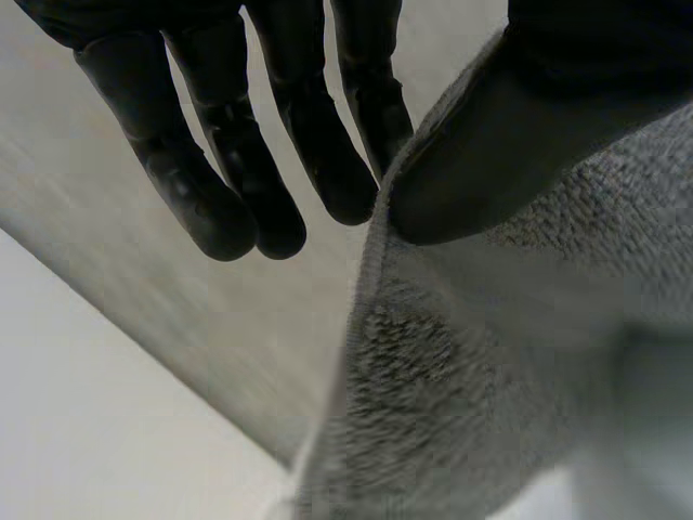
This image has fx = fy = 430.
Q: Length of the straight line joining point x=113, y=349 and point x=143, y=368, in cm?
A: I'd say 5 centimeters.
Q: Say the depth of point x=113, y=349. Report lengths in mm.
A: The depth is 628 millimeters.
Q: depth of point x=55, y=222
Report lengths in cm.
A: Roughly 66 centimeters from the viewpoint.
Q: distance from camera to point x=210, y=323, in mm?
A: 698 millimeters from the camera.
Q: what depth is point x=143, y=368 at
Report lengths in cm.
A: About 64 centimeters from the camera.
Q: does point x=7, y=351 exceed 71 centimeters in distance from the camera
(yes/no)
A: no
